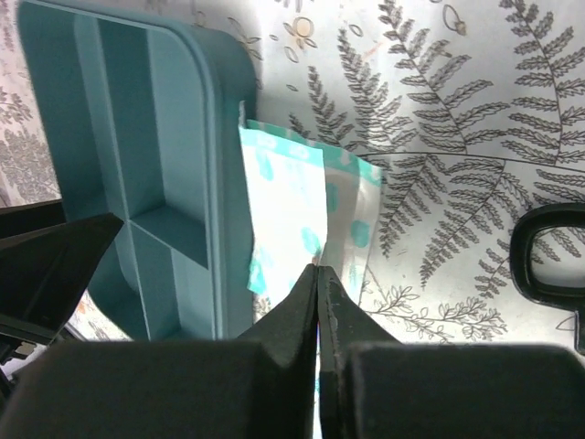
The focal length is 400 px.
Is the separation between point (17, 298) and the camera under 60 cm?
Yes
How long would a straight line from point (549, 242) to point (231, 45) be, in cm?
I'd say 13.2 cm.
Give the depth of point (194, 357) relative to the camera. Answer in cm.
Its depth is about 3.4 cm.
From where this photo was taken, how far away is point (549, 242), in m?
That's 0.112 m.
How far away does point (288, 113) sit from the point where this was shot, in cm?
Around 16.0 cm.
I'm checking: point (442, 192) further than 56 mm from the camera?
Yes
